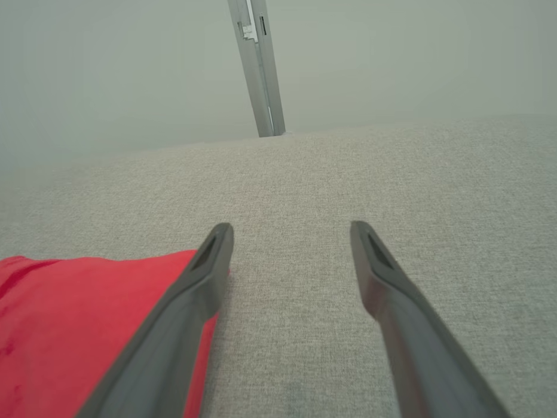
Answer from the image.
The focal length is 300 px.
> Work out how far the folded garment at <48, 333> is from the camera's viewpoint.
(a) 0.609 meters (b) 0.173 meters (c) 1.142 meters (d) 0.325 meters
b
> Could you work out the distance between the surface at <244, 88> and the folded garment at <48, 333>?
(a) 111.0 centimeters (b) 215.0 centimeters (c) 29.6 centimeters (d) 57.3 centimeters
d
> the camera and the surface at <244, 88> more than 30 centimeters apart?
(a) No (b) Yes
b
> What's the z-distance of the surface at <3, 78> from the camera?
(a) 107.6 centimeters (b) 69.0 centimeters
b
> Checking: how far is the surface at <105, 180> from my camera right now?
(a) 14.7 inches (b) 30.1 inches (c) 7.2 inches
a
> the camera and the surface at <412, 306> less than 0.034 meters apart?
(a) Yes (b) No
b
